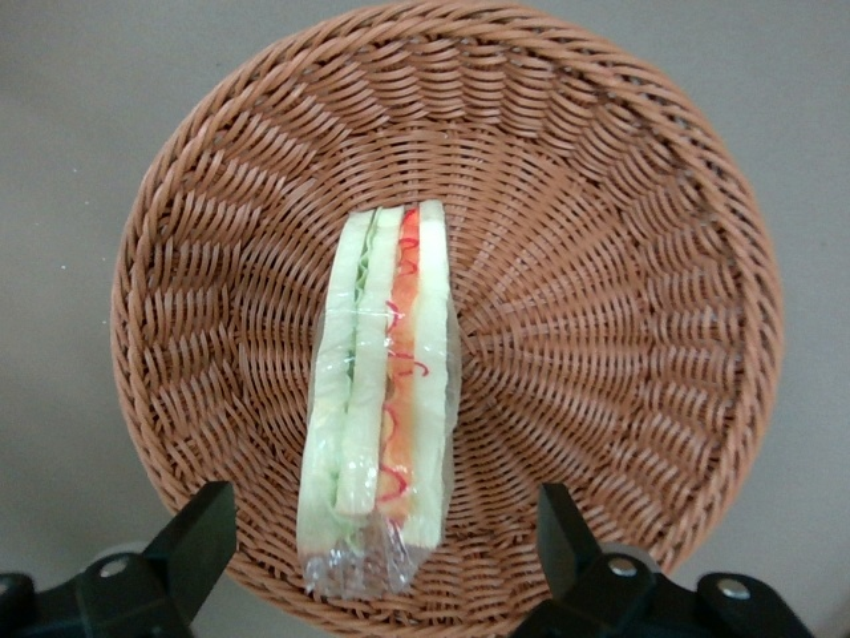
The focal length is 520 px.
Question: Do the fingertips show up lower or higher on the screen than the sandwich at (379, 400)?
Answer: Lower.

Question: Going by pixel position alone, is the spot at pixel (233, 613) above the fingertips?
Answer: No.

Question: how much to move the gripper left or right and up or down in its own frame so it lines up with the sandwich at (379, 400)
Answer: Left: 5 mm and up: 23 mm.

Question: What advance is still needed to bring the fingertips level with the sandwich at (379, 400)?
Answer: 21 mm.

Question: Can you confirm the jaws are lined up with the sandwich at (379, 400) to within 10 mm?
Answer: No.

